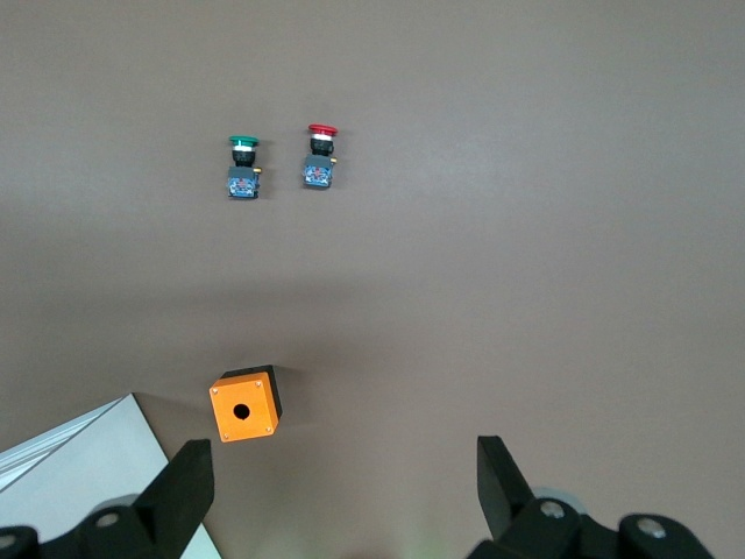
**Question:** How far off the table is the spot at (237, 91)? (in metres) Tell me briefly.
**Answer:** It's 0.000 metres up.

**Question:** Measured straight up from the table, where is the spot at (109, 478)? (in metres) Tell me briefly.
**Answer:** Its height is 0.128 metres.

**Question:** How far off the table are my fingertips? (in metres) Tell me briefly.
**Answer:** The drop is 0.473 metres.

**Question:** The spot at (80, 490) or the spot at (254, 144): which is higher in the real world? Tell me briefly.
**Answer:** It's the spot at (80, 490).

